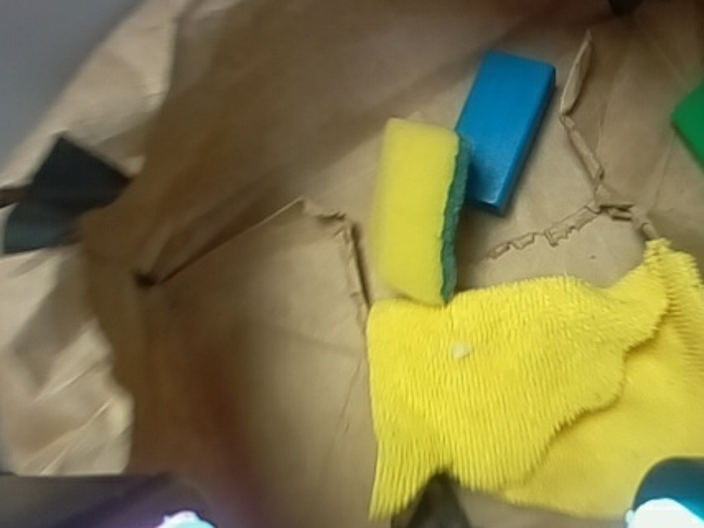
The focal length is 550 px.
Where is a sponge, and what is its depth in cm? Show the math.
Location: (421, 212)
Edge pixels: (406, 300), (425, 124)
Span in the image = sqrt((425 - 406)^2 + (300 - 124)^2) = 177 px
Physical span ≈ 6.3 cm
Distance from the camera = focal length * physical span / span in the image = 550 * 6.3 / 177 = 19.6 cm
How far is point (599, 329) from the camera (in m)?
0.182
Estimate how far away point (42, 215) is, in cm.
14.4
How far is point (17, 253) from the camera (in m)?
0.140
